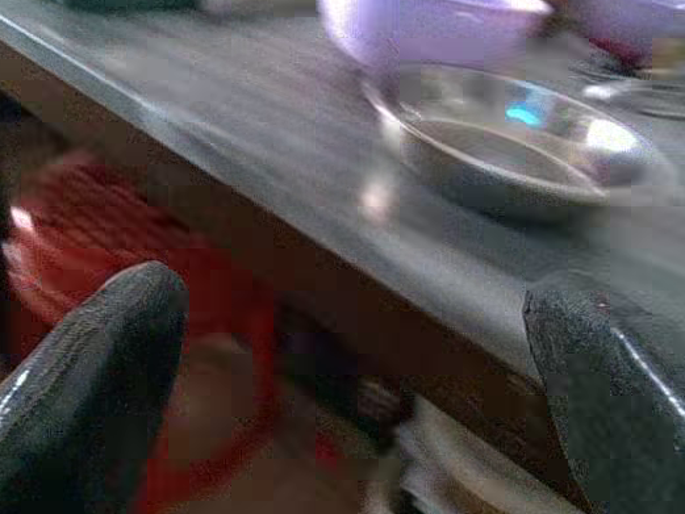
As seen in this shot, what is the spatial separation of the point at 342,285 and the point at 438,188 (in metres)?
0.061

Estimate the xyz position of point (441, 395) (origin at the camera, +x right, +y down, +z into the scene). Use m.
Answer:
(0.036, 0.051, 0.197)

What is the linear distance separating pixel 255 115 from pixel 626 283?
180 millimetres

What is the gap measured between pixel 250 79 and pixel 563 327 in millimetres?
256

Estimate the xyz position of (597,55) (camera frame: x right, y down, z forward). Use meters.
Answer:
(0.246, -0.194, 0.528)

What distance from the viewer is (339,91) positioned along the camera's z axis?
1.024 feet

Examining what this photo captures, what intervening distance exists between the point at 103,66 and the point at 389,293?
0.203 m

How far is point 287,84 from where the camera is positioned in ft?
0.998

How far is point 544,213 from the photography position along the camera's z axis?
0.205 metres

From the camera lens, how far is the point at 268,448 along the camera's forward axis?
3.033ft

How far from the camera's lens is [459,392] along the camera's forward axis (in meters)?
0.189

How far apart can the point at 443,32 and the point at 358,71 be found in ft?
0.252

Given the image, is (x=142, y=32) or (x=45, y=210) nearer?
(x=142, y=32)

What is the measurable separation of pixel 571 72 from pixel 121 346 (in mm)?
478

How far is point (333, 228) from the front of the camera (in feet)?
0.661

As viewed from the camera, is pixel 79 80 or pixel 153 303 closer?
pixel 153 303

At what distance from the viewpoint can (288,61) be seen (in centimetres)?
33.9

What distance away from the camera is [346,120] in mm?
278

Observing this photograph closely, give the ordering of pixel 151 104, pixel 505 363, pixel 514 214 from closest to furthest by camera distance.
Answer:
pixel 505 363, pixel 514 214, pixel 151 104

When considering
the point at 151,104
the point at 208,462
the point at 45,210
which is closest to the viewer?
the point at 151,104

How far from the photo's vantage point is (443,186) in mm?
219

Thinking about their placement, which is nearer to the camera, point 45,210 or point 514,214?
point 514,214

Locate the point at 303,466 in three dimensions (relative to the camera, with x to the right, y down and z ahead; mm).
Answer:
(-69, 360, 912)
